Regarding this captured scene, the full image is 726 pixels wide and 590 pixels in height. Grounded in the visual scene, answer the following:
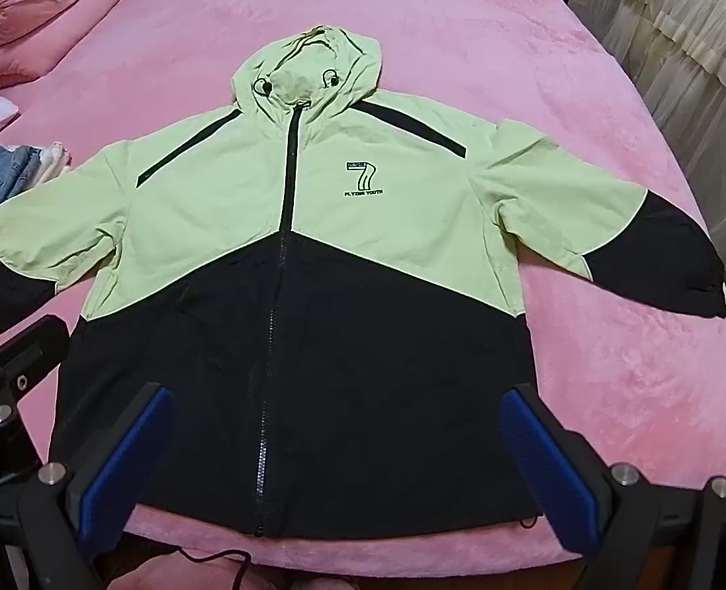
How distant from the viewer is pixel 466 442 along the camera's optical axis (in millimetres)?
362

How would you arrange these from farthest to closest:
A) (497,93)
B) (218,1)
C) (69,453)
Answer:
(218,1) > (497,93) > (69,453)

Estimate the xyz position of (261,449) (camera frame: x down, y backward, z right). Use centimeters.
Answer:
(15.3, -37.1, -9.8)

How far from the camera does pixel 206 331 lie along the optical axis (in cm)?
42.8

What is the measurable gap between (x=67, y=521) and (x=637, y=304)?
1.710ft

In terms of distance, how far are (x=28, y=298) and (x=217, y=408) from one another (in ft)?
1.159

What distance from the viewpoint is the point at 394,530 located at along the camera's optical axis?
33.2 cm

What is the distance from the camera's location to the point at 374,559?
0.319 m

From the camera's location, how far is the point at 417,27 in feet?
2.291

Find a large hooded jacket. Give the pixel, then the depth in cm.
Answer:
[271, 226], 48.5 cm

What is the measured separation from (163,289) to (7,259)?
0.295 m

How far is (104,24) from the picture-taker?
3.065 ft

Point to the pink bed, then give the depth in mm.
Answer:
(469, 34), 677 mm

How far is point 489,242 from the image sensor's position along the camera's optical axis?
1.476 ft

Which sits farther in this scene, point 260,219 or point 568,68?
point 568,68

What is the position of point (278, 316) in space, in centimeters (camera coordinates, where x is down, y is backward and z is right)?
(2.3, -43.0, -9.1)

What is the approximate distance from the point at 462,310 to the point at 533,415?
1.070 ft

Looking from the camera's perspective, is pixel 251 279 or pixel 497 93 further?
pixel 497 93

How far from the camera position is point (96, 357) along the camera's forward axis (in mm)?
417
